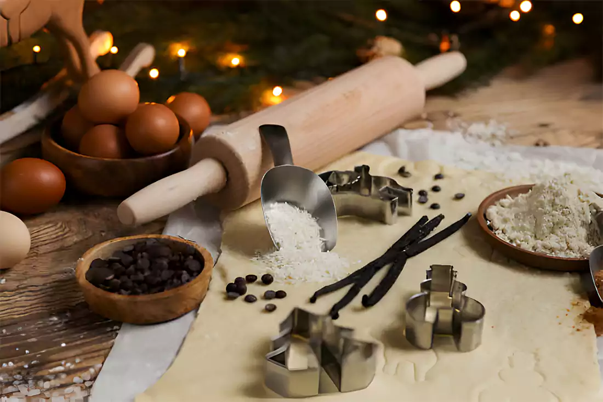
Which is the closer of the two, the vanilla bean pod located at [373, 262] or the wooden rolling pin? vanilla bean pod
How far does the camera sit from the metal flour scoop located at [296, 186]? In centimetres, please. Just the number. 89.0
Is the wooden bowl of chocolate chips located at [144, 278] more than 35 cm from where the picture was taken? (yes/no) Yes.
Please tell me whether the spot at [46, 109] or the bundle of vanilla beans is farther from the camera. spot at [46, 109]
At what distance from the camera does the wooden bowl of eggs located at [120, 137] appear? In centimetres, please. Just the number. 93.7
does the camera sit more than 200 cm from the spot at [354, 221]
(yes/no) No.
